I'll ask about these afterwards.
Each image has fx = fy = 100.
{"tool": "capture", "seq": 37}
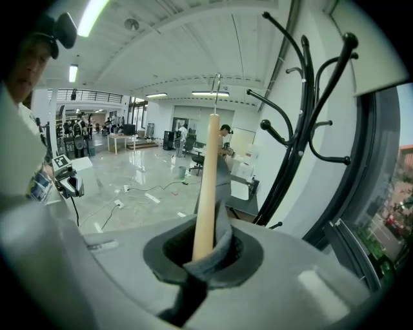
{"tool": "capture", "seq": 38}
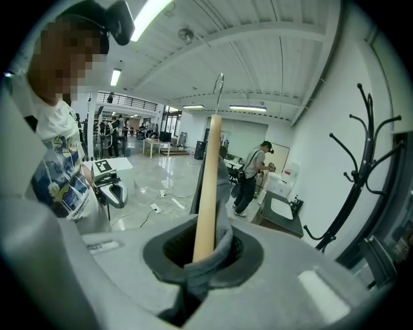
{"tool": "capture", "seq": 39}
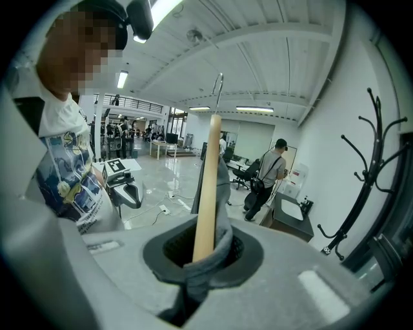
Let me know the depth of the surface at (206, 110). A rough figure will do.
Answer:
4.8m.
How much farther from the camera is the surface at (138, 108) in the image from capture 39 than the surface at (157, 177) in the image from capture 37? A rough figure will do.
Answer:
2.2m.
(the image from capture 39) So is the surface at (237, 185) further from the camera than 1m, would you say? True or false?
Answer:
True.
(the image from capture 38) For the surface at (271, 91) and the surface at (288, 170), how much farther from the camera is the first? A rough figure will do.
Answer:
0.3m.
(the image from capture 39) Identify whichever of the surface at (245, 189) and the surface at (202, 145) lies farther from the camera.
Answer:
The surface at (202, 145).
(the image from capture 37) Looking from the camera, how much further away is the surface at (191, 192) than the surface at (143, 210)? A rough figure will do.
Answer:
0.8m.
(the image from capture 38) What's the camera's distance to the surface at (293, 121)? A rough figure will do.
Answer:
2.7m.
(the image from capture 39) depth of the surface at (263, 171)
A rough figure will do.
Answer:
1.4m.
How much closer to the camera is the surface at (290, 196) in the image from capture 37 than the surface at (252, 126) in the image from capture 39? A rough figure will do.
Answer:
3.7m.
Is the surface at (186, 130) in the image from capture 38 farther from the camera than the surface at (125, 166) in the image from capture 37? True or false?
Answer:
True.
